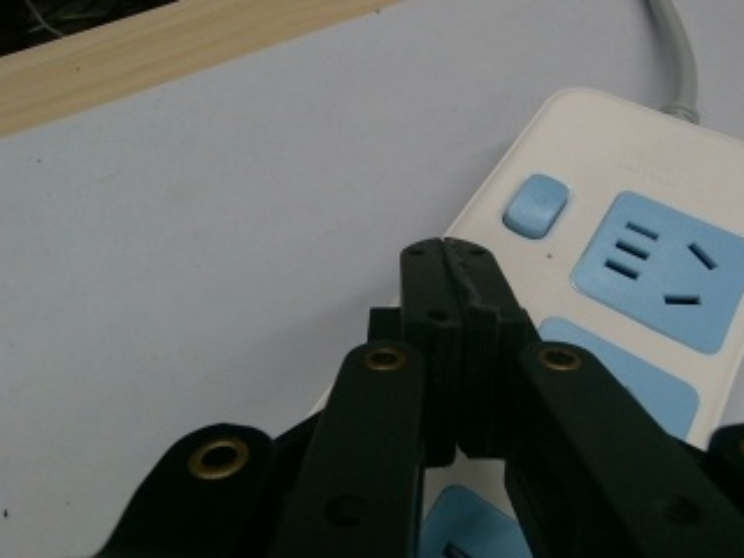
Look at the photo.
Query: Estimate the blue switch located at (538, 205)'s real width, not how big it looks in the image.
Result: 0.011 metres
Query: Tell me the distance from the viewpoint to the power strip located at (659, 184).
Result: 0.127 metres
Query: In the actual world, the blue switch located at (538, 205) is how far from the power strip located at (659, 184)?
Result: 0.032 metres
